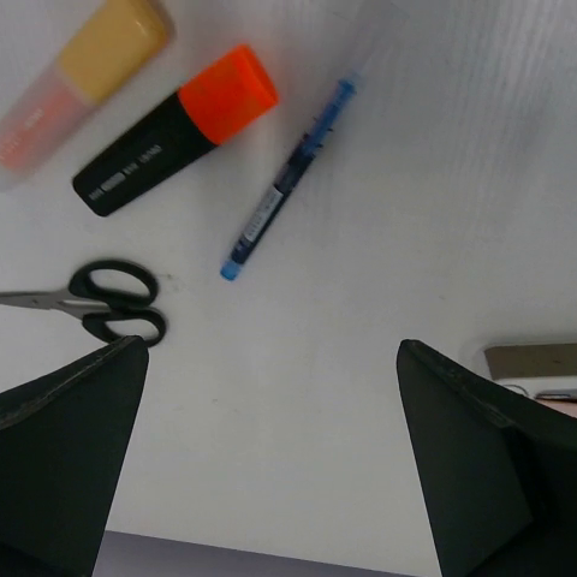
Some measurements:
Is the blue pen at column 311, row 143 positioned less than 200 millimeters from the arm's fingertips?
Yes
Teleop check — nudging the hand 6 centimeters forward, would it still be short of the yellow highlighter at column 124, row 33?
Yes
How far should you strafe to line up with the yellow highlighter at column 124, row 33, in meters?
Left: 0.058 meters
